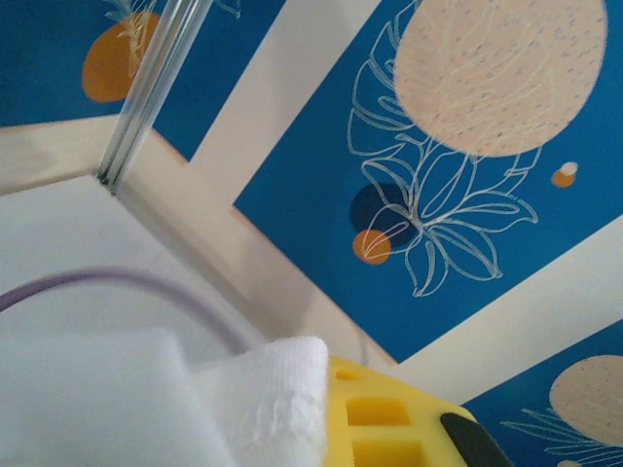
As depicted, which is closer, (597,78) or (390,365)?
(597,78)

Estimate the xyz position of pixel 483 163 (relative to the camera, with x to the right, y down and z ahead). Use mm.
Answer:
(233, -94, 519)

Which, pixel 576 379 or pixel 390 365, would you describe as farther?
pixel 390 365

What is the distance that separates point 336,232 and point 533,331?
1.107 feet

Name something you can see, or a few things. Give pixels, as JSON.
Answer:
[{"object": "purple cable", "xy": [119, 276]}]

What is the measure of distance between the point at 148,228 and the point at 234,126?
0.26m

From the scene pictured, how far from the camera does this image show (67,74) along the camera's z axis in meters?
0.52

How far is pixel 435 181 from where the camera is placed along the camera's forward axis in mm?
550

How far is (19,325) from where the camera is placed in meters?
0.47

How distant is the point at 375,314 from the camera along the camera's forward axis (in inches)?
26.13

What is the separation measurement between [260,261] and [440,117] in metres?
0.39

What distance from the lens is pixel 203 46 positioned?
606mm

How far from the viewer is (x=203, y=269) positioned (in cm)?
74.9

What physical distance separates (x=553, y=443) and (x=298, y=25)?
775mm

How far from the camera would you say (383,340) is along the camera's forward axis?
2.220 ft

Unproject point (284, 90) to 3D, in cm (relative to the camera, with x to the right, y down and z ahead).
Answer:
(-4.2, -21.8, 58.5)

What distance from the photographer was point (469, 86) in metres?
0.49
